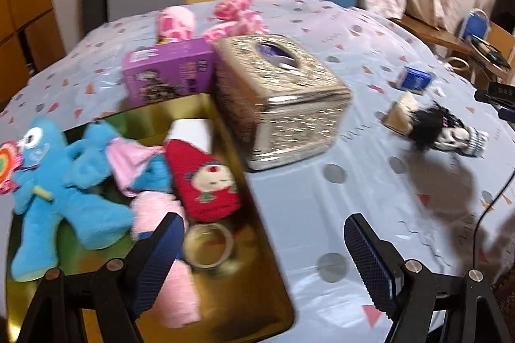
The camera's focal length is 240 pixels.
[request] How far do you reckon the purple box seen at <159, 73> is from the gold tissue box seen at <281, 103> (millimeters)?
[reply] Approximately 163 millimeters
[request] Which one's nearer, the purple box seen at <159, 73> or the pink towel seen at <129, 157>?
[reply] The pink towel
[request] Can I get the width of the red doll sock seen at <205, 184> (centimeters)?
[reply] Approximately 5.4 centimeters
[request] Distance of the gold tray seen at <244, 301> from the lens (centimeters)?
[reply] Approximately 17.9 centimeters
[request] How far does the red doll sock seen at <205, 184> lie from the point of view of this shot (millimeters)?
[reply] Approximately 215 millimeters
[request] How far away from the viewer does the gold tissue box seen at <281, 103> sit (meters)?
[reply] Approximately 0.218 meters
